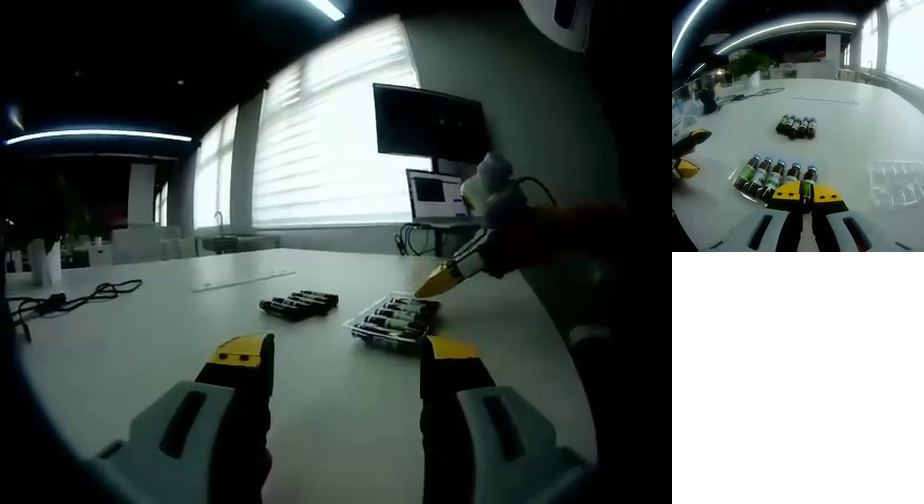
- What margin of depth does point (865, 59) have over the white table at (872, 126) (cm)?
- around 213.2 cm
- Tell me if the potted plant at (748, 65) is farther away than point (885, 67).
- no
- How far apart are point (865, 59) and the potted plant at (748, 65) in real space, point to point (cm)?
- around 323.2 cm
- Point (767, 124) closer than 70 cm to the lens?
- yes
- Figure out the depth difference between point (839, 80) and the closer point (778, 206)
Answer in cm.
- around 248.8 cm
- Is point (759, 178) nearer than 30 cm to the camera or not?
- yes
- Checking: how far is point (748, 114) from my camera right now (cm)?
- around 37.9 cm
- What is the Euclidean distance between point (767, 124) and the white table at (872, 126) (cm)?
- around 29.5 cm
